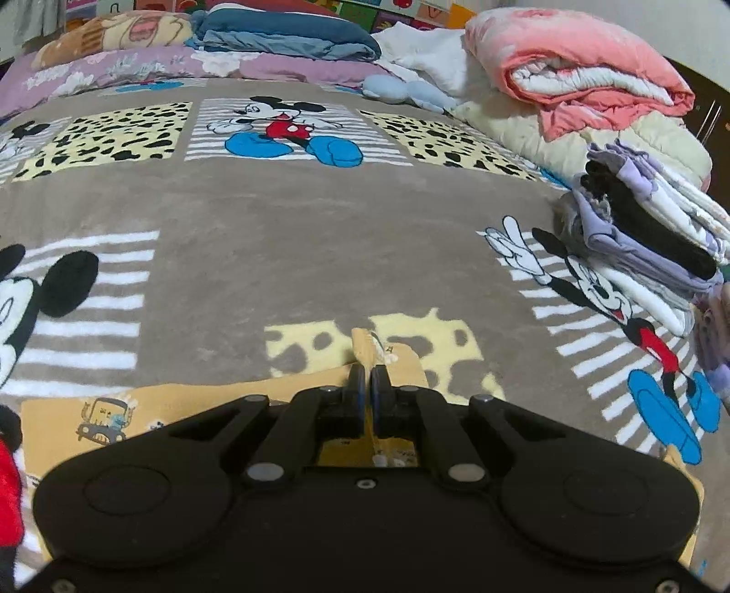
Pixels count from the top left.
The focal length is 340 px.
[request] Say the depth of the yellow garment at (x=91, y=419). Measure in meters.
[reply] approximately 0.118 m
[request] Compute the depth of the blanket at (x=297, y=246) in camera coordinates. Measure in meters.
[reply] approximately 0.259 m
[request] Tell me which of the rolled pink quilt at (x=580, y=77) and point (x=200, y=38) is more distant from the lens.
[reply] point (x=200, y=38)
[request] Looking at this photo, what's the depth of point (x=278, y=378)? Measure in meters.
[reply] approximately 0.174 m
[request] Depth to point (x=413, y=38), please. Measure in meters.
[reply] approximately 0.971 m
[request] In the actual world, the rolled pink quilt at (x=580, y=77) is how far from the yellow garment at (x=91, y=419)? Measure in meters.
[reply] approximately 0.911 m
